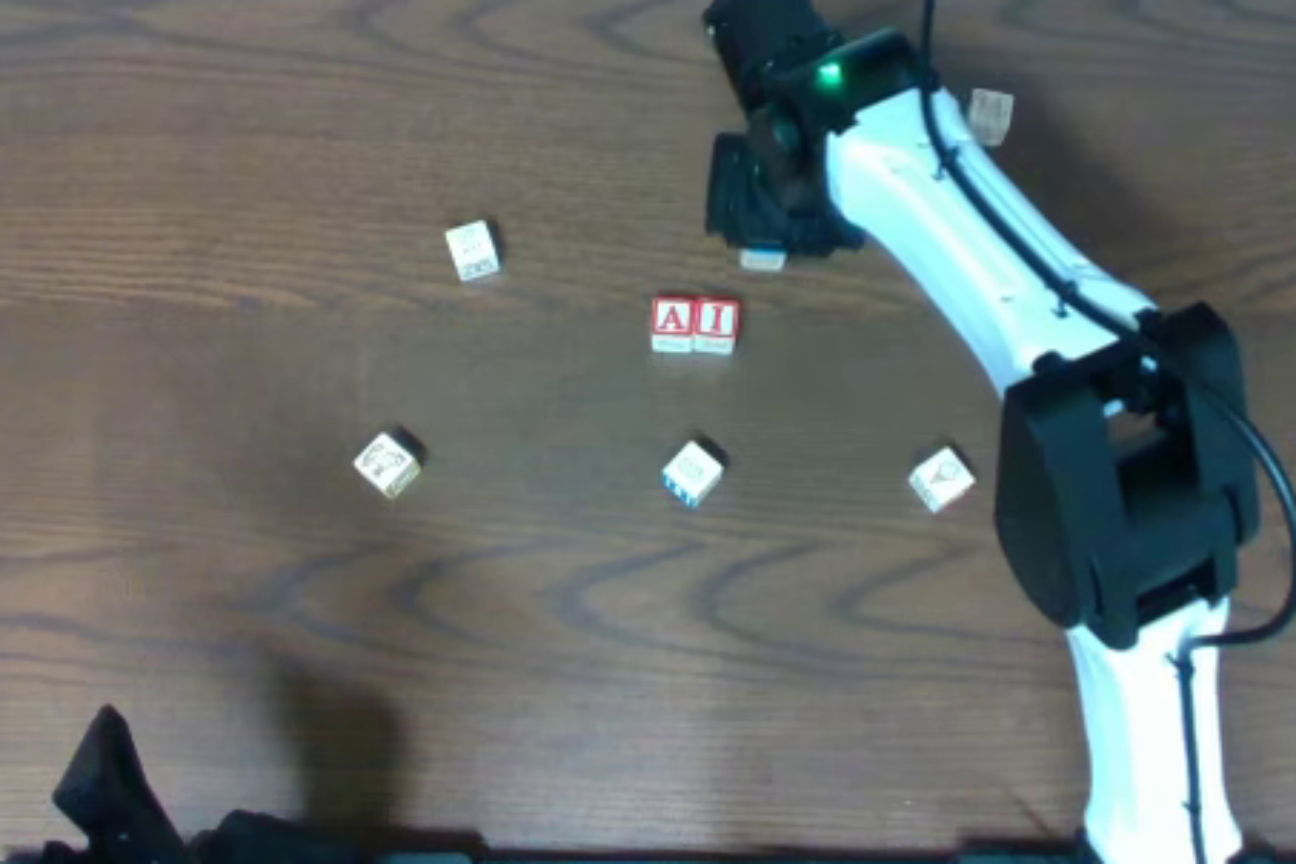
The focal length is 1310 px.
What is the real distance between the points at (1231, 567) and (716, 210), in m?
0.384
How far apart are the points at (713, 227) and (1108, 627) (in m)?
0.369
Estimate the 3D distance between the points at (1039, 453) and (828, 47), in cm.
29.5
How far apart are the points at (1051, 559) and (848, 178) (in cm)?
20.5
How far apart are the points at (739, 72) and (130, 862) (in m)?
0.492
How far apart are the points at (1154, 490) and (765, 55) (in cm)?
31.4
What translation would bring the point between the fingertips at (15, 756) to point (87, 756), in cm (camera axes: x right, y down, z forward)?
5.3, -1.4, -4.8
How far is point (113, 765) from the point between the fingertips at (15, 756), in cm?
8.2
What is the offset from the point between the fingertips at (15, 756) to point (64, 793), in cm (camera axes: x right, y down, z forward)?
5.5, -0.7, -7.3
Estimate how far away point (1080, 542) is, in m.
0.523
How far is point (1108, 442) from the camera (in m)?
0.510
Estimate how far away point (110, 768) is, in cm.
50.5
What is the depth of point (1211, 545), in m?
0.547
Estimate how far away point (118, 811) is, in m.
0.499
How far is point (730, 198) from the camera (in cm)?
81.9
